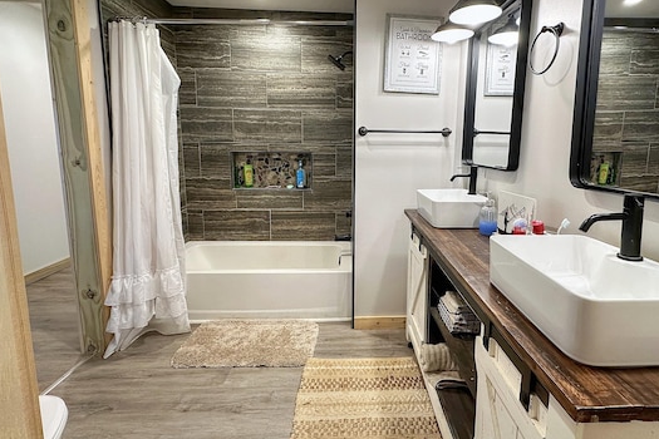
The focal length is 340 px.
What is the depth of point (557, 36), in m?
1.35
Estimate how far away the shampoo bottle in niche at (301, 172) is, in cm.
317.8
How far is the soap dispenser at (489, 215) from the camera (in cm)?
164.2
